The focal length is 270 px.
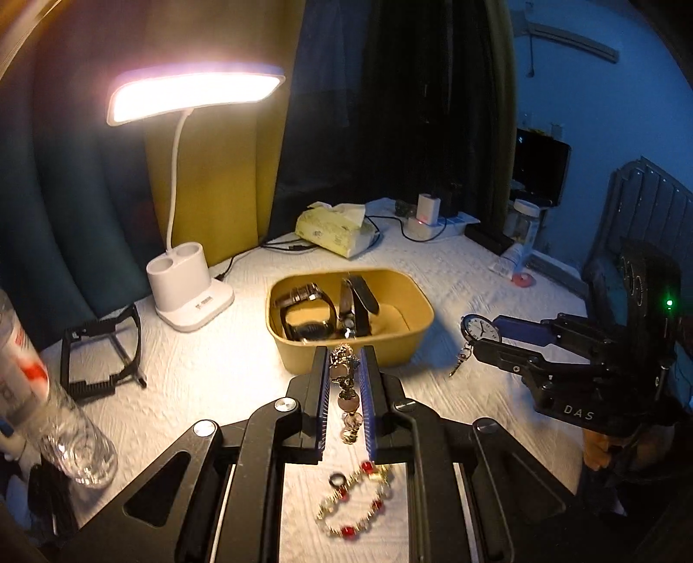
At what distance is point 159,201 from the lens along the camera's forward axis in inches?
12.06

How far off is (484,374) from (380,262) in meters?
0.258

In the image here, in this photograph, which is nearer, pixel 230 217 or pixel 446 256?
pixel 230 217

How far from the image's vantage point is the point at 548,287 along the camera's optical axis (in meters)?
0.400

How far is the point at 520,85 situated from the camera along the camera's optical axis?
118.1cm

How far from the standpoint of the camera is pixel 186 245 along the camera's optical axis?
0.328 m

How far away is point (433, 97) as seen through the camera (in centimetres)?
85.4

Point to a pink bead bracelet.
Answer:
(349, 399)

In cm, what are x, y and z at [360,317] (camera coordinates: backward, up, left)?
(-27.7, -3.6, -1.7)

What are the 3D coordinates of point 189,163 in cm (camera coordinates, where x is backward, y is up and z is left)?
(-30.0, 16.7, 21.4)

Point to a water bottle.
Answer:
(48, 416)

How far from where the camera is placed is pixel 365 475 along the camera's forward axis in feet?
0.553

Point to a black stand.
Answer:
[102,351]

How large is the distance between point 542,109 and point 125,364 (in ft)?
7.798

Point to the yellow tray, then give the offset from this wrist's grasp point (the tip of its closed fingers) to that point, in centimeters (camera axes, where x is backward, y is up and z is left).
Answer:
[303, 351], offset (-9.4, -2.5, 3.4)

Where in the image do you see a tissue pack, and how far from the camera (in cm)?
[336,230], 43.3 cm

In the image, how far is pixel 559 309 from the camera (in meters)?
0.346

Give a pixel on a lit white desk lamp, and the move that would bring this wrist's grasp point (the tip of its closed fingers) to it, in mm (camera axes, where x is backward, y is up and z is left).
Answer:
[191,299], offset (-190, 12, 207)

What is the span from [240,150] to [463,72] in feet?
3.255

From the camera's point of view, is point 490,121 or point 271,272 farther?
point 490,121

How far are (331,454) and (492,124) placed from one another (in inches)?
44.55

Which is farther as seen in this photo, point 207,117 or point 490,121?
point 490,121

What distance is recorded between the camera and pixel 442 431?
0.064 meters
